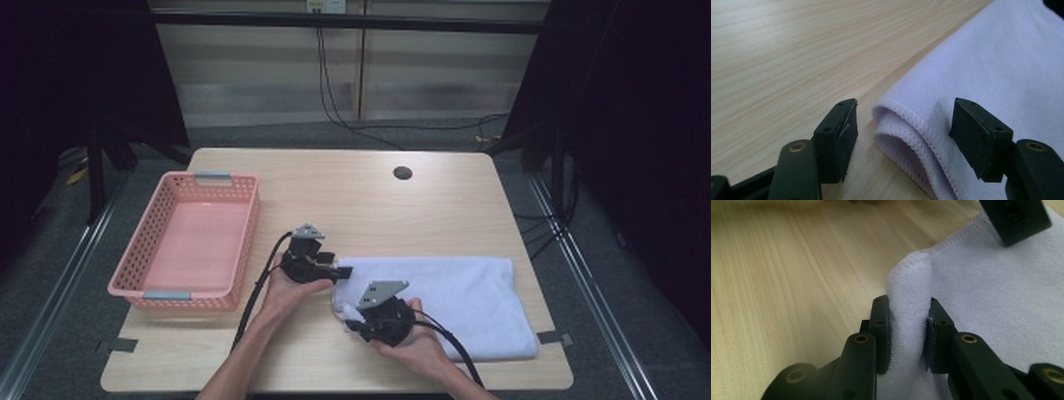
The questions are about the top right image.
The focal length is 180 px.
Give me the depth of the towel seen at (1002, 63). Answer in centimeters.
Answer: It's about 18.2 centimeters away.
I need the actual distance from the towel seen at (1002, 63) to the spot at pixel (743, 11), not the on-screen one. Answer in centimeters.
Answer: Best guess: 23.1 centimeters.
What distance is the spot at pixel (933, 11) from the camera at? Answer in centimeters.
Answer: Looks like 22.0 centimeters.
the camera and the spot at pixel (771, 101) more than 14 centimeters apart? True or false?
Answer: false
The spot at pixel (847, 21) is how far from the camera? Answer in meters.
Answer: Close to 0.162 meters.
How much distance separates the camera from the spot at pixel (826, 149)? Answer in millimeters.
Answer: I'd say 68 millimeters.
